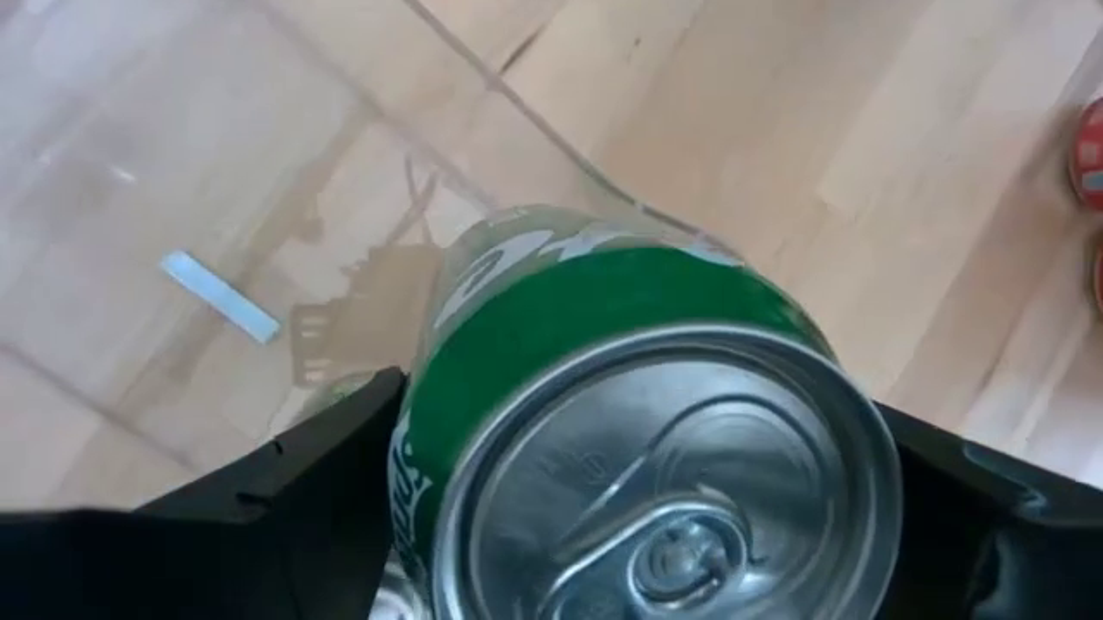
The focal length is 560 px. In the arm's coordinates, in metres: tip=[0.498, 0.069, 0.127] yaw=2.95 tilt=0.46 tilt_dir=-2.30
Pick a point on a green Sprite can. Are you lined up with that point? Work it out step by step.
Green Sprite can: at (645, 472)
Going straight down, the gripper lands at: (599, 402)
Gap right in the picture ≈ -0.009 m, ignoring height (the point only appears right of the landing spot because of the viewpoint)
Gap up in the picture ≈ -0.003 m
Picture right, in the arm's axes = (cos(yaw), sin(yaw)) = (cos(2.95), sin(2.95)) = (-0.982, 0.190)
Picture up, in the arm's axes = (-sin(yaw), cos(yaw)) = (-0.190, -0.982)
Move = gap right · picture right + gap up · picture up = -0.009 · (-0.982, 0.190) + (-0.003) · (-0.190, -0.982) = (0.009, 0.001) m
Target = tip + move = (0.498, 0.069) + (0.009, 0.001) = (0.507, 0.070) m
Length of the move = √(0.009² + 0.001²) = 0.009 m
Lined up (within 0.02 m)? 0.009 < 0.02, so yes
